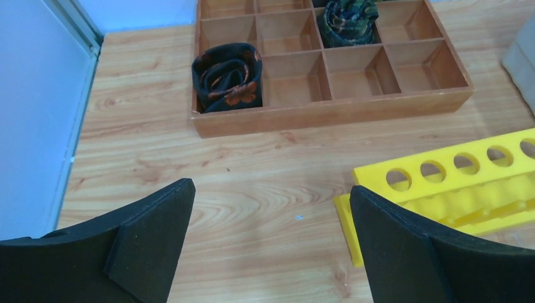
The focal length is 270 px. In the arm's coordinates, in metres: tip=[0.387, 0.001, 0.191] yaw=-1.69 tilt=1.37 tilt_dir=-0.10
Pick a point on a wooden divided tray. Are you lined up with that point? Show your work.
Wooden divided tray: at (372, 81)
Spot straight below the gripper: (281, 245)
Offset right in the picture ≈ 0.130 m
Offset up in the picture ≈ 0.226 m
Picture right, in the arm's axes = (cos(yaw), sin(yaw)) = (cos(-1.69), sin(-1.69)) = (-0.119, -0.993)
Picture up, in the arm's axes = (-sin(yaw), cos(yaw)) = (0.993, -0.119)
Move = offset right * picture right + offset up * picture up = 0.130 * (-0.119, -0.993) + 0.226 * (0.993, -0.119) = (0.209, -0.156) m
Goal = tip + move = (0.387, 0.001) + (0.209, -0.156) = (0.596, -0.155) m
Length of the move = sqrt(0.209^2 + (-0.156)^2) = 0.261 m
Lined up (within 0.02 m)? 0.261 >= 0.02, so no
